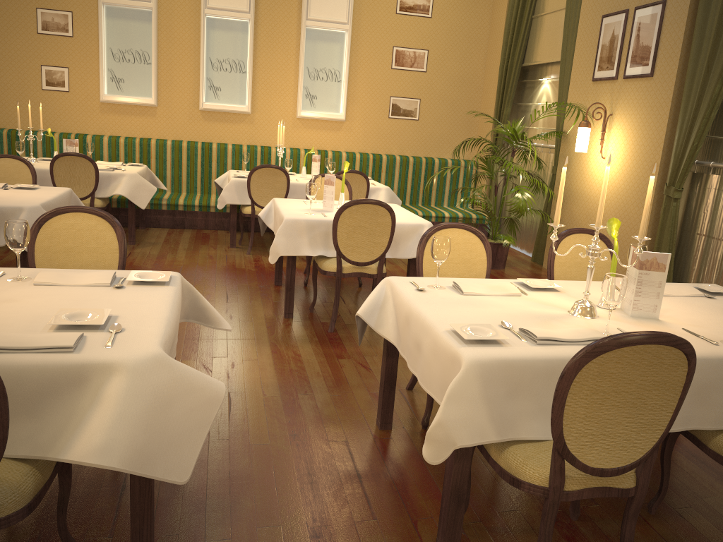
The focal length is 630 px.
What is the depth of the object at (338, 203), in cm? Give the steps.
Opposite edges: (322, 201), (351, 200)
Physical size ≈ 24.6 cm
Size in pixels = √((351 − 322)² + (201 − 200)²) = 29 px
Distance from the camera = focal length × physical size / size in pixels = 630 × 24.6 / 29 = 534.4 cm
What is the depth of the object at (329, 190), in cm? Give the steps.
Opposite edges: (330, 174), (327, 211)
Physical size ≈ 29.4 cm
Size in pixels = √((330 − 327)² + (211 − 174)²) = 37 px
Distance from the camera = focal length × physical size / size in pixels = 630 × 29.4 / 37 = 500.6 cm
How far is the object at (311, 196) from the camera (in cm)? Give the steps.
Opposite edges: (316, 181), (307, 212)
Physical size ≈ 24.2 cm
Size in pixels = √((316 − 307)² + (212 − 181)²) = 32 px
Distance from the camera = focal length × physical size / size in pixels = 630 × 24.2 / 32 = 476.4 cm
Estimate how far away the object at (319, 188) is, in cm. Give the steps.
Opposite edges: (318, 174), (320, 200)
Physical size ≈ 21.7 cm
Size in pixels = √((320 − 318)² + (200 − 174)²) = 26 px
Distance from the camera = focal length × physical size / size in pixels = 630 × 21.7 / 26 = 525.8 cm
